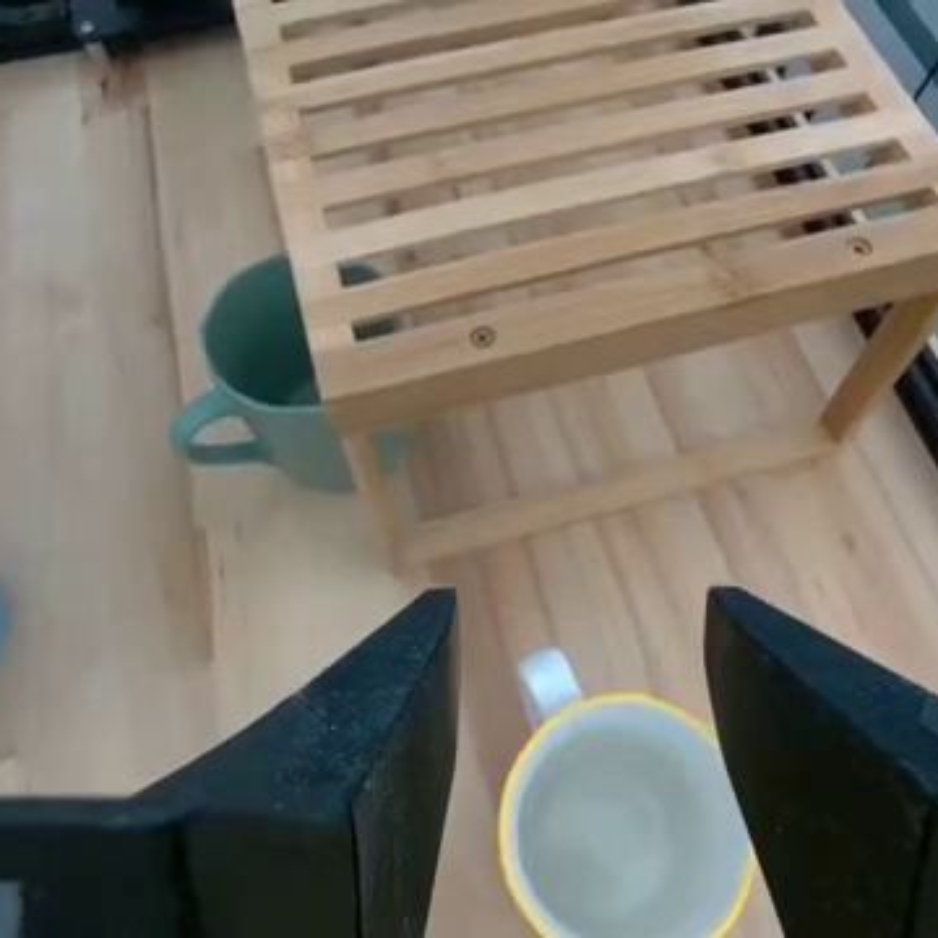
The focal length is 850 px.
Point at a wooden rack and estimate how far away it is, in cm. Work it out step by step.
Position in the image: (538, 155)
Opposite edges: (301, 288), (935, 139)
Size in the image = √((935 - 301)² + (288 - 139)²) = 651 px
Physical size ≈ 25.1 cm
Distance from the camera = focal length × physical size / size in the image = 850 × 25.1 / 651 = 32.8 cm
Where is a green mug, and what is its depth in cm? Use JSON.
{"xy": [254, 340], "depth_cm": 40.3}
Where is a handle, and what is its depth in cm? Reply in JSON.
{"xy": [209, 407], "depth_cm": 37.5}
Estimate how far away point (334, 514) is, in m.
0.441
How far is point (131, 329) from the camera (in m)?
0.493
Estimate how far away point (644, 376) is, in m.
0.477
